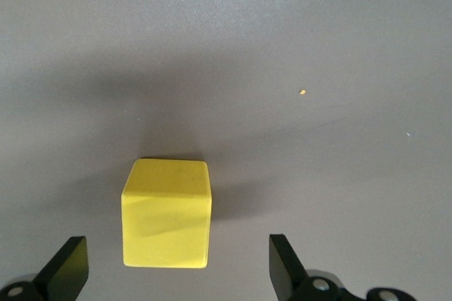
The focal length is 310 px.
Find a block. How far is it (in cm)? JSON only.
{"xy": [166, 198], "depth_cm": 17.5}
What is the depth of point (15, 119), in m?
0.204
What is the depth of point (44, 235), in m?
0.232
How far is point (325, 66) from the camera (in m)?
0.201
